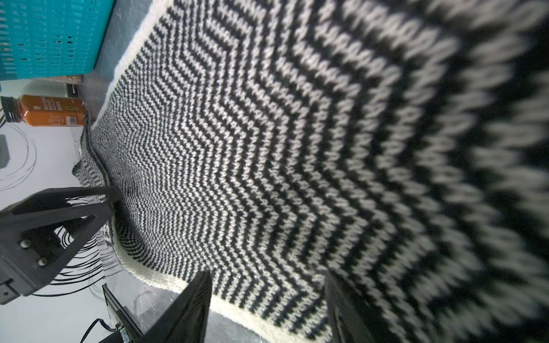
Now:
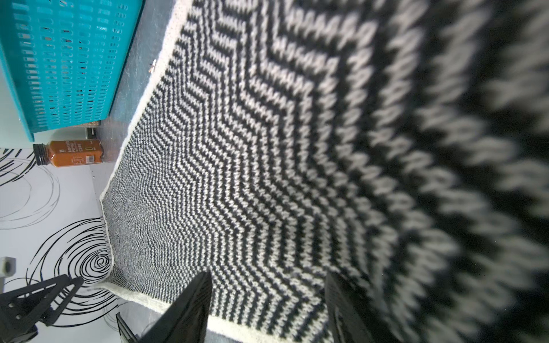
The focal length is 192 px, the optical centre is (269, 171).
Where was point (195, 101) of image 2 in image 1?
[216, 48]
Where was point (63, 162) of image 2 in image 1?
[39, 121]
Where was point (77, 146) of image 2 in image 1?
[55, 104]
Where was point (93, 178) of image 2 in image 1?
[75, 143]
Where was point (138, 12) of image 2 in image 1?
out of view
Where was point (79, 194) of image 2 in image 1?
[58, 159]
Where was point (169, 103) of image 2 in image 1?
[176, 52]
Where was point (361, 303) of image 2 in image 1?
on the gripper
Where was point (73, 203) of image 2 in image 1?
[52, 169]
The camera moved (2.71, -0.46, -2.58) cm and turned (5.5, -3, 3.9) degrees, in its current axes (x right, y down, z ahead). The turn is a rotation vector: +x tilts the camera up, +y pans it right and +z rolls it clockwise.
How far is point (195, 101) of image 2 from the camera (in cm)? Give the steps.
Same point in image 1: (216, 48)
Lens distortion: small, but non-square pixels can throw off triangulation
Depth ≈ 15.0 cm
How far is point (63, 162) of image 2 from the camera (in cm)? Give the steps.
Same point in image 1: (39, 121)
Lens distortion: small
Without the rotation = (39, 121) rotated by (-5.5, 3, -3.9) degrees = (63, 157)
Disparity in y = 157 - 162 = -5 px, too small to triangulate
Depth ≈ 41.3 cm
